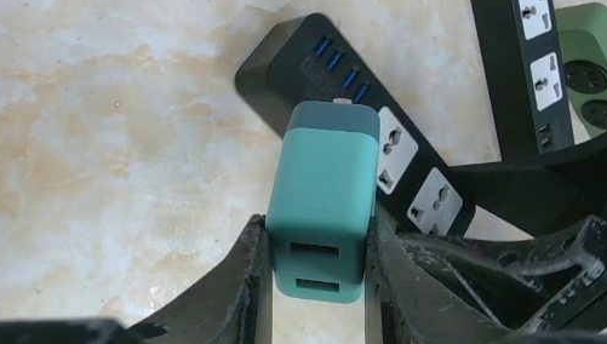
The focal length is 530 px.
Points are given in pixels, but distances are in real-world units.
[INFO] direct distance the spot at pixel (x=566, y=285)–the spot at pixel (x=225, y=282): 6.2 in
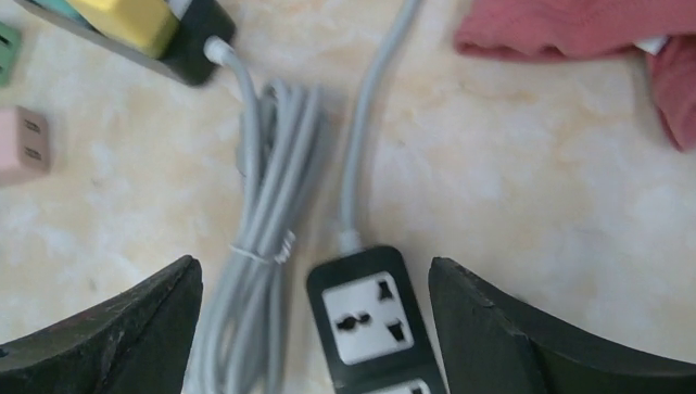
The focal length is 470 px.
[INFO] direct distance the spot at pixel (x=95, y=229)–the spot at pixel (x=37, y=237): 1.6 in
